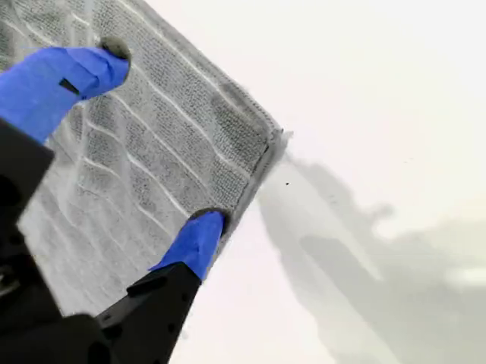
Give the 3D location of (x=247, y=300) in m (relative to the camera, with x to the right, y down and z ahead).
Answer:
(0.001, 0.069, 0.199)

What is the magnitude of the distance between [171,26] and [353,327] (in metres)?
0.167

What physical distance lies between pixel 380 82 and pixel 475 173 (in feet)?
0.158

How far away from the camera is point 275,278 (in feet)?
0.610

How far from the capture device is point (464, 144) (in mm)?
124

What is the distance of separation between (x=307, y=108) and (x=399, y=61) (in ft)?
0.130

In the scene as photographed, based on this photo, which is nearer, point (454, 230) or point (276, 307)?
point (454, 230)

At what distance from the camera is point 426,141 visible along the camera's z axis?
0.132m

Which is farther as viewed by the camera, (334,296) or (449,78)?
(334,296)

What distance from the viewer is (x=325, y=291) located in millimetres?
172

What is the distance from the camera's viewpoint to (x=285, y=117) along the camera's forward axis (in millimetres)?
156

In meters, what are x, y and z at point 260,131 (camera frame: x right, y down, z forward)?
(0.006, -0.022, 0.154)

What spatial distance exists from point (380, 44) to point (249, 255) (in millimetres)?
121

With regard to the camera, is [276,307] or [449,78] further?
[276,307]

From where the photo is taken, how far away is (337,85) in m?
0.144

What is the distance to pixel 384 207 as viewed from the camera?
14.9 cm

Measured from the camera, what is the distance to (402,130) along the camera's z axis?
5.35 inches

